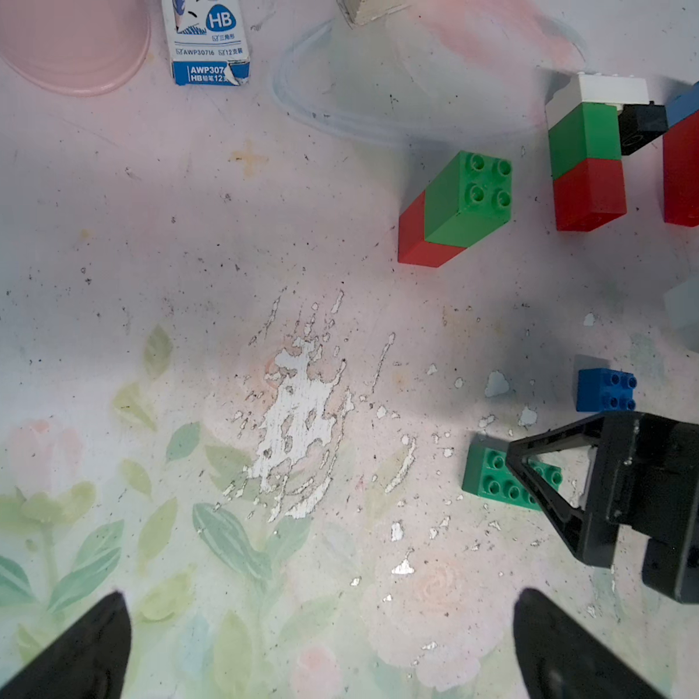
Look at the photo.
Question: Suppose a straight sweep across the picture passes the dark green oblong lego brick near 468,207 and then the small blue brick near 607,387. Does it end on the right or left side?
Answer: right

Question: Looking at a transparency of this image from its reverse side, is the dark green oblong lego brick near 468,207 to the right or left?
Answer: left

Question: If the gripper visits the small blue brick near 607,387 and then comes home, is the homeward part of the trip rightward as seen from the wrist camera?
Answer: no

